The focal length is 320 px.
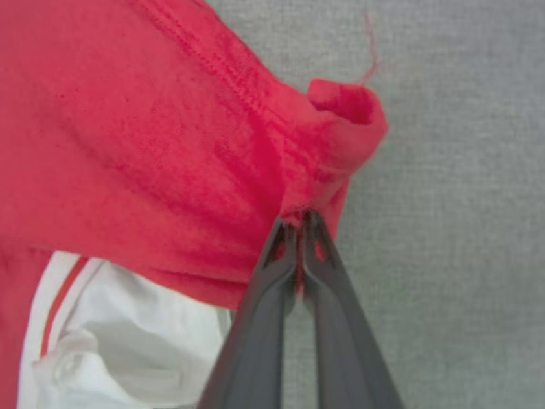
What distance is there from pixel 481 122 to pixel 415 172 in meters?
0.037

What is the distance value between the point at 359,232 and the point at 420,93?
0.217 ft

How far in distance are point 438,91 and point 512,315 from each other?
10.7 centimetres

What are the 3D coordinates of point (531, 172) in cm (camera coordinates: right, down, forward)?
(11.5, -1.5, 13.1)

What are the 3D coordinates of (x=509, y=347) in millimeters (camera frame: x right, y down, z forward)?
(109, 66, 136)

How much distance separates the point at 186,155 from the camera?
0.477 ft

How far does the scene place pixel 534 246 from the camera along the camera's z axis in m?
0.132

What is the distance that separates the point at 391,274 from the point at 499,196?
0.059 meters

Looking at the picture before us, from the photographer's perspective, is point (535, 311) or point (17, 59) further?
point (17, 59)

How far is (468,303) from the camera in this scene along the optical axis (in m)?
0.136

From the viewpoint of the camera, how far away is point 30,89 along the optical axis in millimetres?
154

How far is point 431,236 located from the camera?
0.442 ft

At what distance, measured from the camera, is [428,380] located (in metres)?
0.140

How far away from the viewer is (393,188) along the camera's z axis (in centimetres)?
13.5

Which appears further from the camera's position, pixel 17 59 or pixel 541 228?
pixel 17 59

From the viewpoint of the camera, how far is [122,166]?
150 millimetres

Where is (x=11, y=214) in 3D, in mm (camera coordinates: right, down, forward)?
(-121, 4, 152)

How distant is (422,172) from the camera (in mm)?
134

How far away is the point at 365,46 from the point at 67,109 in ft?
0.456

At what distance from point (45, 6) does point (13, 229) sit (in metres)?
0.105
